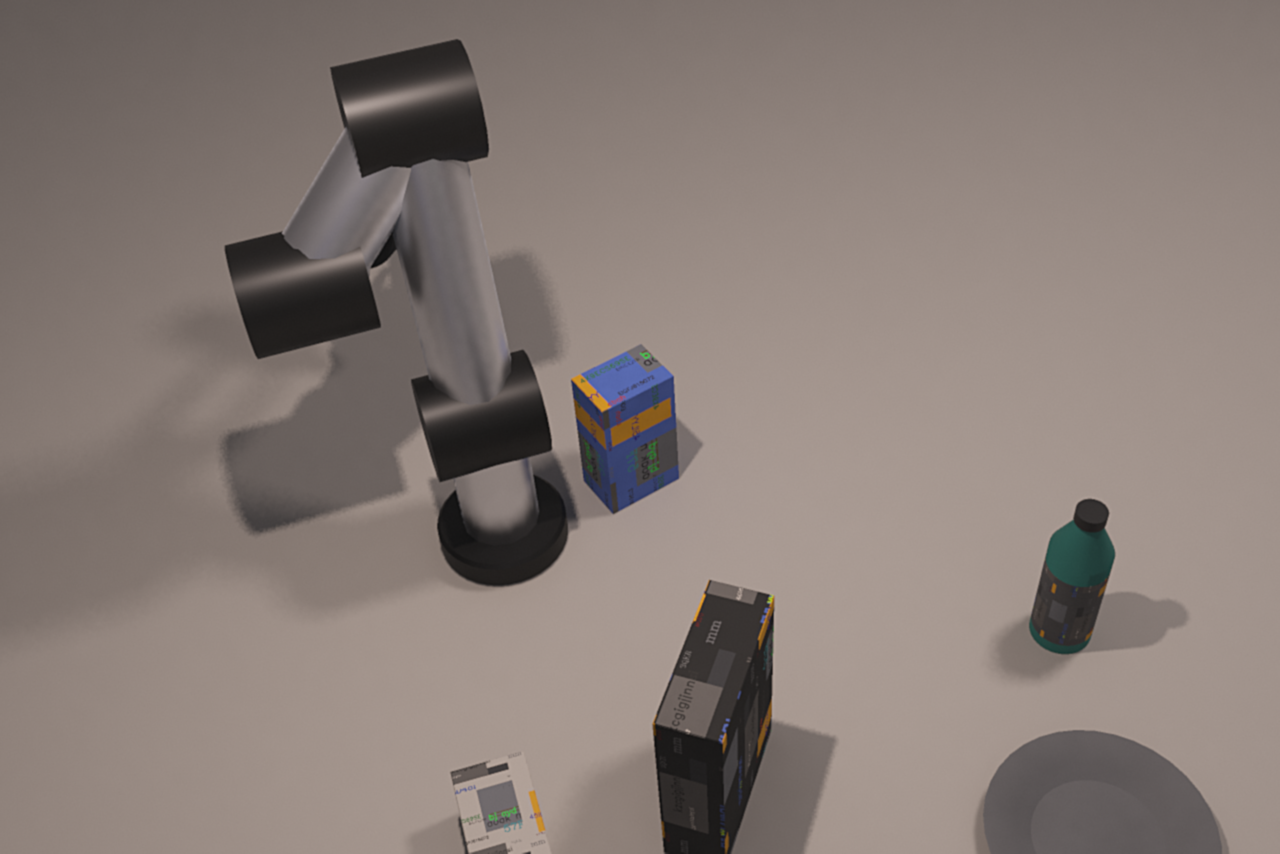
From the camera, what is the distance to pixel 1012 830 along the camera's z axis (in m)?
1.260

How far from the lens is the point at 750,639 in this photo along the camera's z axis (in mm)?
1169

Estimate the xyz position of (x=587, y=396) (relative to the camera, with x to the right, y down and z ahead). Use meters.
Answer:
(-0.055, -0.032, 1.458)

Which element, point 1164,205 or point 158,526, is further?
point 1164,205

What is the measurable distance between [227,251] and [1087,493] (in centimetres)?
93.7

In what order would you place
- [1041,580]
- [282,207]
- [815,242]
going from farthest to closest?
[282,207] → [815,242] → [1041,580]

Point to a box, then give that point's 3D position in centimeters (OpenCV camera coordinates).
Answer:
(626,427), at (-1.4, 0.1, 147.8)

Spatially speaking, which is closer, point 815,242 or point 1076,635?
point 1076,635

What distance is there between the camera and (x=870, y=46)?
219.6cm

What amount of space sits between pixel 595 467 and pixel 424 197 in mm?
405

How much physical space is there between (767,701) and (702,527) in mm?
290

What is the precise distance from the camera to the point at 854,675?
1395 millimetres

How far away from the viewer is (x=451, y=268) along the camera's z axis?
128.9cm

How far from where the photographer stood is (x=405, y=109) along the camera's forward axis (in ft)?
3.954

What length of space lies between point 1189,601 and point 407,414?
0.900m

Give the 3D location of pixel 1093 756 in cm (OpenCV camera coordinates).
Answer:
(42.3, 30.7, 130.5)

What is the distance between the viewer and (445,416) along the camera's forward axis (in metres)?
1.349

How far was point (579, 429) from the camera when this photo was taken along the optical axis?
60.09 inches
